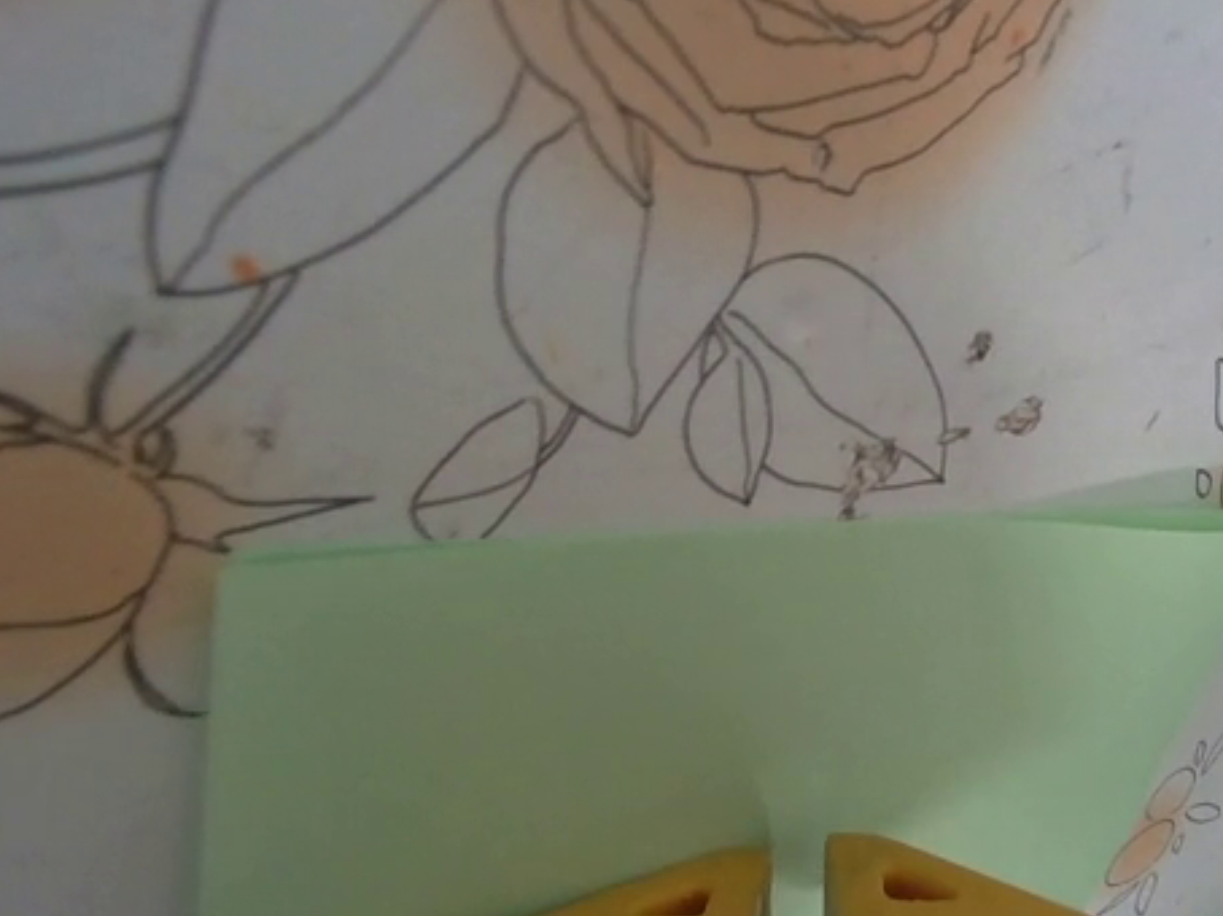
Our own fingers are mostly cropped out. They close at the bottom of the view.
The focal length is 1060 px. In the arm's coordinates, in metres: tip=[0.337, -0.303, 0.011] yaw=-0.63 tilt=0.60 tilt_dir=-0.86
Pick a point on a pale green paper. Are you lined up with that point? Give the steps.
Pale green paper: pixel (470, 736)
Where the gripper would land, going straight down: (781, 875)
Gap right in the image ≈ -0.024 m
Gap up in the image ≈ 0.031 m
Image right, in the arm's axes = (cos(yaw), sin(yaw)) = (cos(-0.63), sin(-0.63)) = (0.808, -0.589)
Image up, in the arm's axes = (-sin(yaw), cos(yaw)) = (0.589, 0.808)
Move = gap right × image right + gap up × image up = -0.024 × (0.808, -0.589) + 0.031 × (0.589, 0.808) = (-0.001, 0.039) m
New position = tip + move = (0.337, -0.303) + (-0.001, 0.039) = (0.336, -0.264) m
Distance to move = √((-0.001)² + 0.039²) = 0.039 m
Lined up (within 0.02 m)? 0.039 ≥ 0.02, so no
